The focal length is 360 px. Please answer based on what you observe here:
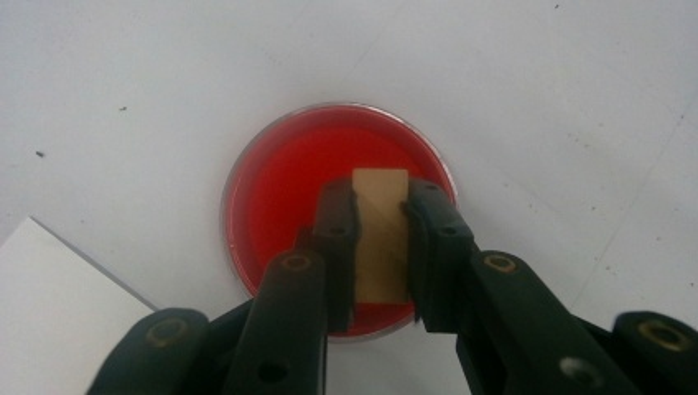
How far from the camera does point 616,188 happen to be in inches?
5.51

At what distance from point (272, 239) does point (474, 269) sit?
0.068 metres

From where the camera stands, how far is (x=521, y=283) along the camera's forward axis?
0.214 ft

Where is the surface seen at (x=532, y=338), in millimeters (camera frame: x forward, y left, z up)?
(52, -27, -21)

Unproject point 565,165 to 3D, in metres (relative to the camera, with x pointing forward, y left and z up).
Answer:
(0.140, -0.085, 0.013)

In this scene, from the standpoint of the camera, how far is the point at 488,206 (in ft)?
0.445

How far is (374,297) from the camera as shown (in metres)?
0.092

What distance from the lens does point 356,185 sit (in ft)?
0.308

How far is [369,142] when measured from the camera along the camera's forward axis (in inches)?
4.84

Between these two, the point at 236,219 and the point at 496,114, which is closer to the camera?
the point at 236,219

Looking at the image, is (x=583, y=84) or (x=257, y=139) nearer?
(x=257, y=139)

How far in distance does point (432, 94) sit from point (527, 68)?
4.2 cm

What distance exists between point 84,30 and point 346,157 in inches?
4.50

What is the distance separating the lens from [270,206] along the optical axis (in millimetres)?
118

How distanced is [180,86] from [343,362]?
118 millimetres

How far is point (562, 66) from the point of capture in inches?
5.78

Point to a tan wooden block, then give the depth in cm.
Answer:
(379, 254), 9.2 cm
